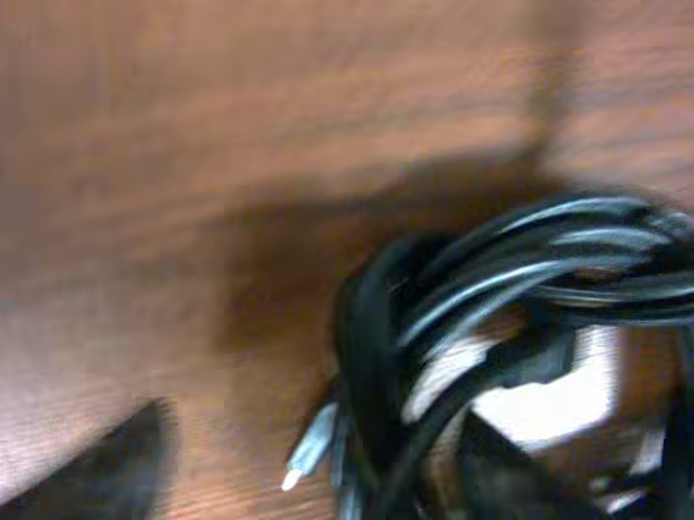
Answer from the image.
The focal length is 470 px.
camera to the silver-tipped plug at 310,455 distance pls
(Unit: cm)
12.4 centimetres.

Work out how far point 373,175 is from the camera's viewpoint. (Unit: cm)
11.8 centimetres.

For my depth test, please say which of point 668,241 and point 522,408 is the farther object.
Point 522,408.

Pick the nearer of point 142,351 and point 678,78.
Point 142,351.

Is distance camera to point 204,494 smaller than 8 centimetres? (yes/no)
No.

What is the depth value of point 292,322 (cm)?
11.9 centimetres.

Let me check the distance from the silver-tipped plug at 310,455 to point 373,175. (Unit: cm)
7.5 centimetres.

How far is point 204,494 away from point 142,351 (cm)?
4.2 centimetres.

